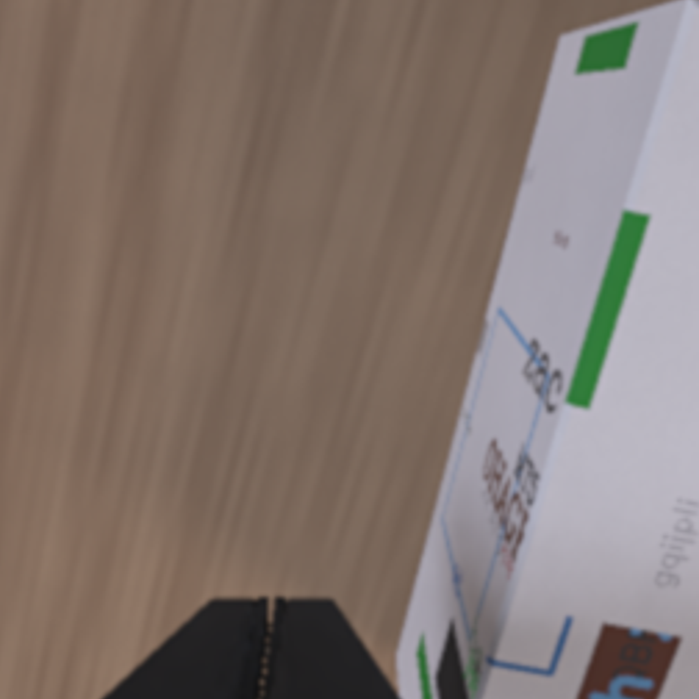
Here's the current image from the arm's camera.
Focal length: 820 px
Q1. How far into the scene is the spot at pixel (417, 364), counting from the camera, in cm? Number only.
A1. 14.6

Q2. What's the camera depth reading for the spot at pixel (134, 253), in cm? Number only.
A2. 14.0

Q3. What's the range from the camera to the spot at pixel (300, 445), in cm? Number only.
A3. 15.0

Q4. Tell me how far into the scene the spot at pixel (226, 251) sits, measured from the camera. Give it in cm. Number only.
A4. 14.0

